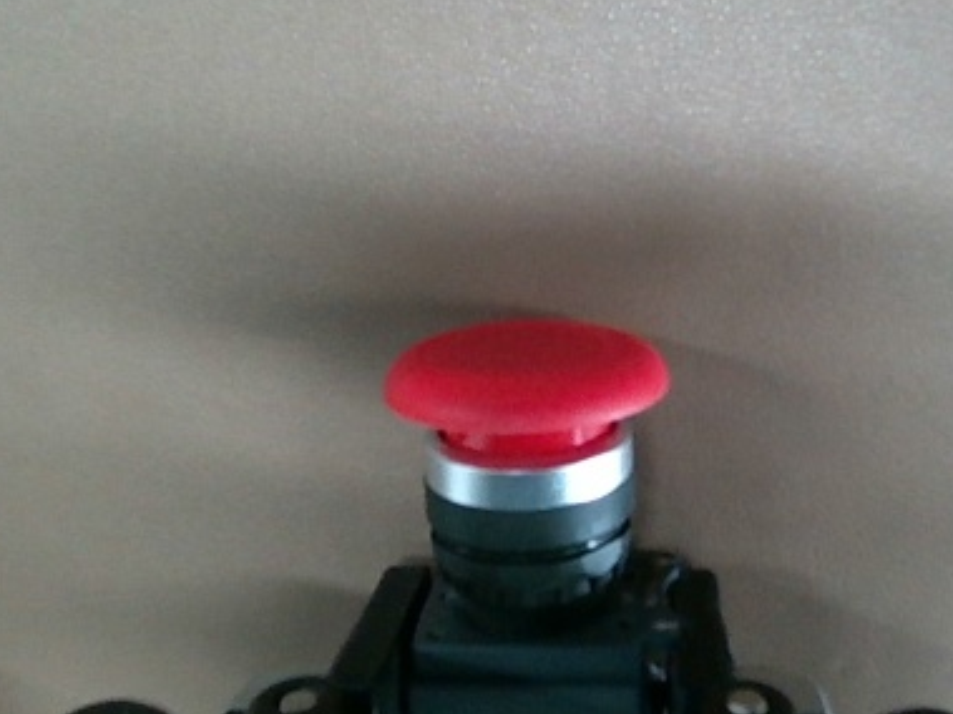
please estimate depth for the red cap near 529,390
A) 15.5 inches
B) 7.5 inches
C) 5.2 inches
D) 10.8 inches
C) 5.2 inches
